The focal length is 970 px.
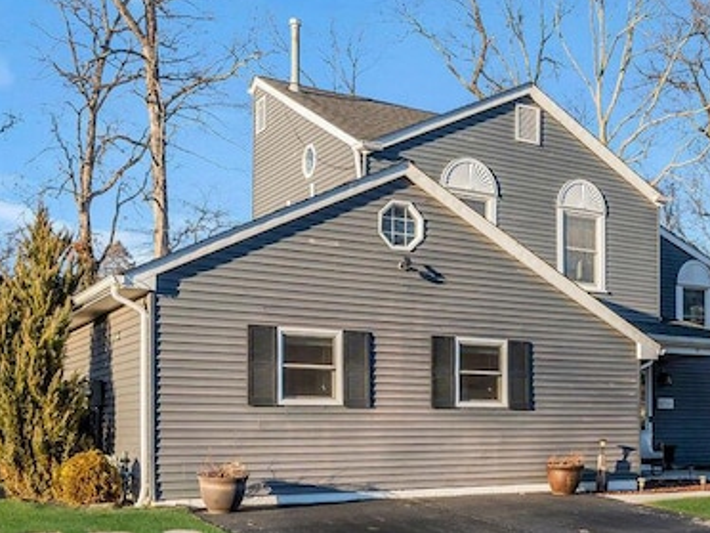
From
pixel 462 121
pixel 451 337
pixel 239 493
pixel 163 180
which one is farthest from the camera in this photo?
pixel 163 180

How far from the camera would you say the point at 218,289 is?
41.9 ft

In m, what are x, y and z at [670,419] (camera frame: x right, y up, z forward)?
(6.44, -3.11, 19.44)

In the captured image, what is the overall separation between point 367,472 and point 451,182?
628 centimetres

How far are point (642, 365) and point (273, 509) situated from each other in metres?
7.38

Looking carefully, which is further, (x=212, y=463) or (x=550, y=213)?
(x=550, y=213)

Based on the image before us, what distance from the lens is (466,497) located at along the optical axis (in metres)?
13.8

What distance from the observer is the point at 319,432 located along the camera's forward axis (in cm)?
1323

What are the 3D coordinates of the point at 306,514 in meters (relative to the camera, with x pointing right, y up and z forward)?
(-0.58, -3.00, 11.84)

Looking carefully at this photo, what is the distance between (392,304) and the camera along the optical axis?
45.5ft

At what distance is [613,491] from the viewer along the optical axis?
15021mm

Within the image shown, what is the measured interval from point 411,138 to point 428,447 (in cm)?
596

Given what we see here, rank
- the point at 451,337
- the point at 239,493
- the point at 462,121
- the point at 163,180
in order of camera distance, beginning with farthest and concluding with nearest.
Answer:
the point at 163,180, the point at 462,121, the point at 451,337, the point at 239,493

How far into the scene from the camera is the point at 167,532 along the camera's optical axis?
10.2 meters

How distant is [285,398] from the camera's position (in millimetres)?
13131

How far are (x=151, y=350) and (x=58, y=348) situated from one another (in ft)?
7.08

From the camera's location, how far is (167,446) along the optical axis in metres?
12.3

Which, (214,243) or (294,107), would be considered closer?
(214,243)

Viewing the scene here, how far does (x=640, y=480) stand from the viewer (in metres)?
15.3

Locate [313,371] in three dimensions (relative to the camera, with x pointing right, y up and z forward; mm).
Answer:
(-556, -1441, 13435)

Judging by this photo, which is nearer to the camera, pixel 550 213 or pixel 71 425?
pixel 71 425

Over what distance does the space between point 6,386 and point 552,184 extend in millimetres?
10585

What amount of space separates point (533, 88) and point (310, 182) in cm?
474
